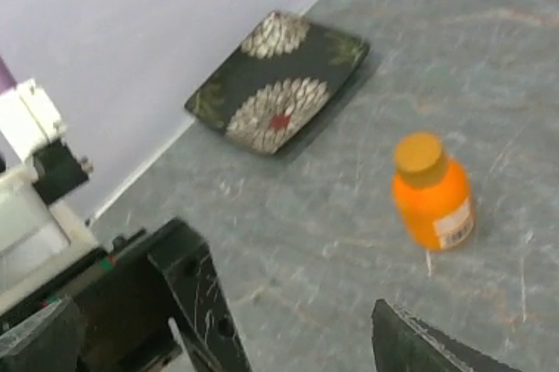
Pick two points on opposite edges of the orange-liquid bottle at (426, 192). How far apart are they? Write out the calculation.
True span ≈ 6.2 cm
Opposite edges: (396, 206), (467, 175)
Span in the image = √((467 − 396)² + (206 − 175)²) = 77 px
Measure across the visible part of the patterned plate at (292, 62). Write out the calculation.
True span ≈ 19.0 cm
Opposite edges: (226, 135), (327, 27)
Span in the image = √((327 − 226)² + (135 − 27)²) = 148 px
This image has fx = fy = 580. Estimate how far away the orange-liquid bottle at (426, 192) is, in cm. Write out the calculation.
Distance from the camera = focal length × true span / span in the image = 580 × 6.2 / 77 = 46.7 cm
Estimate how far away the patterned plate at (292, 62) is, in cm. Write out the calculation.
Distance from the camera = focal length × true span / span in the image = 580 × 19.0 / 148 = 74.5 cm
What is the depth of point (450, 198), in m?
0.477
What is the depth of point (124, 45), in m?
0.752
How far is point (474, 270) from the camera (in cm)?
51.4
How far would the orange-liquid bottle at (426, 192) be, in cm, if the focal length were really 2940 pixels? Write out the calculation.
Distance from the camera = focal length × true span / span in the image = 2940 × 6.2 / 77 = 236.7 cm
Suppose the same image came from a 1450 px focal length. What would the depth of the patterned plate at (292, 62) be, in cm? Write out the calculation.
Distance from the camera = focal length × true span / span in the image = 1450 × 19.0 / 148 = 186.1 cm
